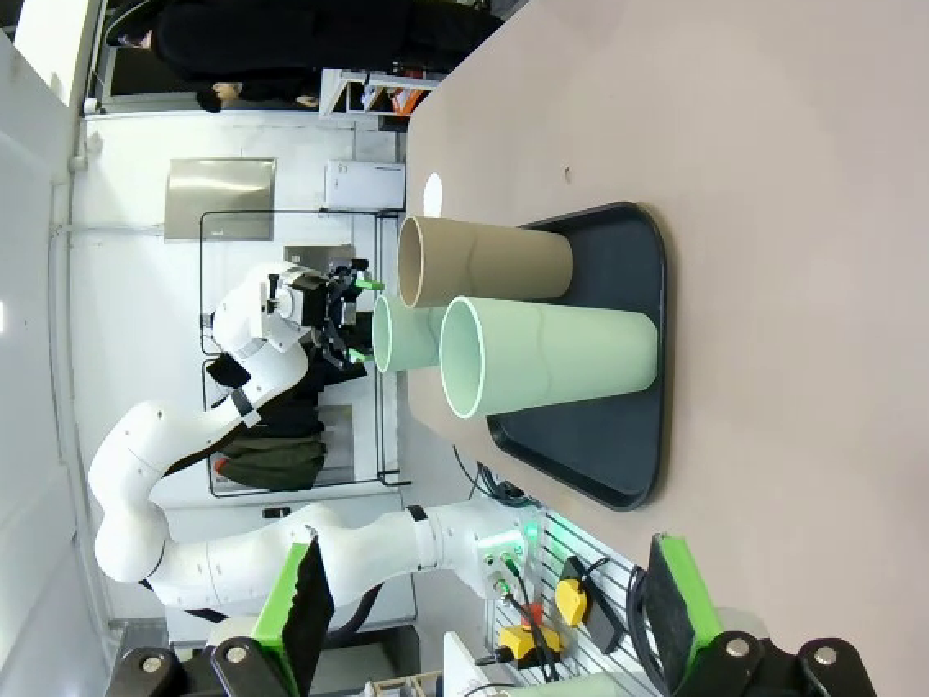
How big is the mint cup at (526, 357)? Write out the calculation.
Actual size ≈ 16.9 cm
Endpoints: (439, 357), (656, 357)
Apparent size = 656 - 439 = 217 px
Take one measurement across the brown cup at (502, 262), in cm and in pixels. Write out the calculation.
Actual size ≈ 16.9 cm
Endpoints: (398, 262), (572, 262)
Apparent size = 572 - 398 = 174 px
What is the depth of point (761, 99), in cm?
33.3
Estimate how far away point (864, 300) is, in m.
0.28
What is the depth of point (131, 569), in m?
0.81
